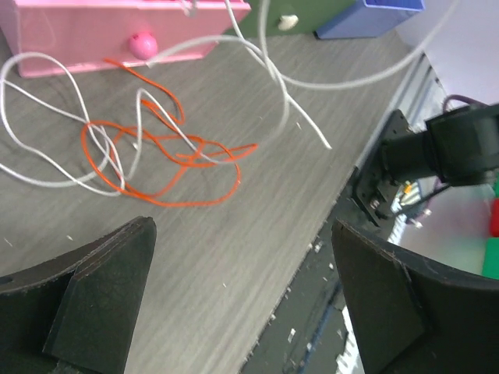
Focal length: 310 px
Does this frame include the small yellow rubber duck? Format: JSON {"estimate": false}
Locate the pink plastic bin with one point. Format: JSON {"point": [78, 36]}
